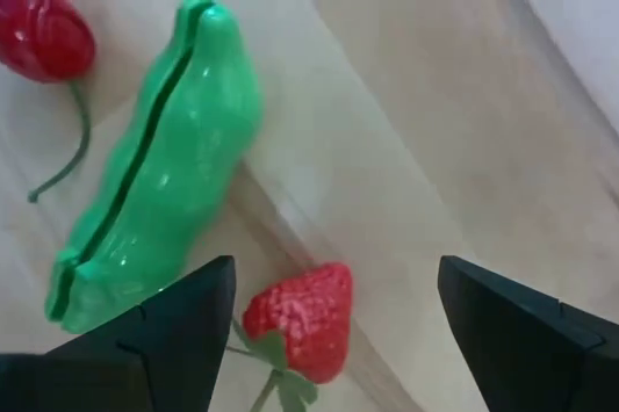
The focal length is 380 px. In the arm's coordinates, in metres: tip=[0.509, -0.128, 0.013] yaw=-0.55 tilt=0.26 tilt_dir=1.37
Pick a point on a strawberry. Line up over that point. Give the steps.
Strawberry: at (299, 319)
Going straight down, the gripper lands at: (348, 257)
Gap right in the picture ≈ -0.014 m
Gap up in the picture ≈ -0.014 m
Picture right, in the arm's axes = (cos(yaw), sin(yaw)) = (cos(-0.55), sin(-0.55)) = (0.853, -0.523)
Picture up, in the arm's axes = (-sin(yaw), cos(yaw)) = (0.523, 0.853)
Move = gap right × picture right + gap up × picture up = -0.014 × (0.853, -0.523) + (-0.014) × (0.523, 0.853) = (-0.019, -0.005) m
Goal = tip + move = (0.509, -0.128) + (-0.019, -0.005) = (0.490, -0.133) m
Distance to move = √((-0.019)² + (-0.005)²) = 0.01965 m
Lined up to begin with (within 0.02 m)? 0.01965 < 0.02, so yes
